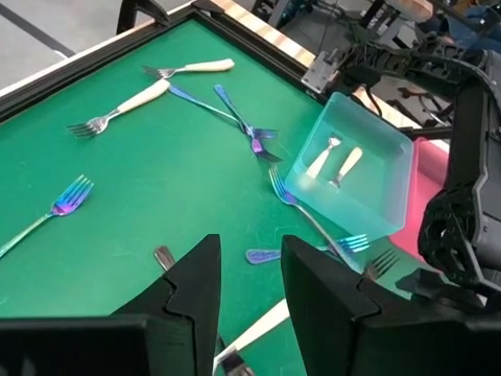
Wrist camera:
The gripper tips — how far from the iridescent blue fork near (65, 205)? [inches]
Answer: 13.5
